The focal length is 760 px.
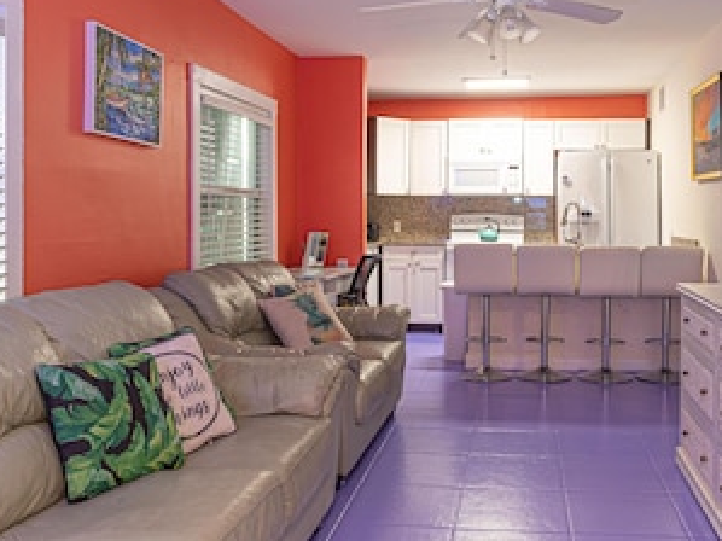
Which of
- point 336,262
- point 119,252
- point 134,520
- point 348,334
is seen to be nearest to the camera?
point 134,520

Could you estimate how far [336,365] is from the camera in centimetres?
337

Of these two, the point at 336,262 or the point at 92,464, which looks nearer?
the point at 92,464

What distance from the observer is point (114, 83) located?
3.72m

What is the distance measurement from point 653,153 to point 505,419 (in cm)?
412

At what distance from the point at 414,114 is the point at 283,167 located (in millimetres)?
3037

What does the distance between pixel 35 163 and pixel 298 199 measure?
357 centimetres

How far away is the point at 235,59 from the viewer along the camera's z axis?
5.30 metres

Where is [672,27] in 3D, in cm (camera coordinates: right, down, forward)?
(228, -178, 522)

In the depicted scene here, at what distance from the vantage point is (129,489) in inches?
97.5

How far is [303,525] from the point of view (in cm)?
293

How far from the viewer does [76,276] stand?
350cm

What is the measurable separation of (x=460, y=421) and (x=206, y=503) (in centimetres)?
267

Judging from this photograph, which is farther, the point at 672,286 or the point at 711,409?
the point at 672,286

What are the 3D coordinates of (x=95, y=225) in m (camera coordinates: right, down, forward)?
(-1.18, -0.22, 3.65)

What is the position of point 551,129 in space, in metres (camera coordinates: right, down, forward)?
(2.17, -1.60, 8.34)

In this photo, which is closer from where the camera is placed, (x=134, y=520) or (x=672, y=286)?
(x=134, y=520)

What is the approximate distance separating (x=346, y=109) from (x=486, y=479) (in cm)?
385

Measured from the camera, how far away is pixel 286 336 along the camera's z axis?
4.38 metres

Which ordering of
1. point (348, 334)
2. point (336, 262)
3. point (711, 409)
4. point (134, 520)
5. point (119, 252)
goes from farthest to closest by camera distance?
1. point (336, 262)
2. point (348, 334)
3. point (119, 252)
4. point (711, 409)
5. point (134, 520)

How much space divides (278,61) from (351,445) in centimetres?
360

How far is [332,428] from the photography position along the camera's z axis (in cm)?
330

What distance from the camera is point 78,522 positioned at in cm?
224
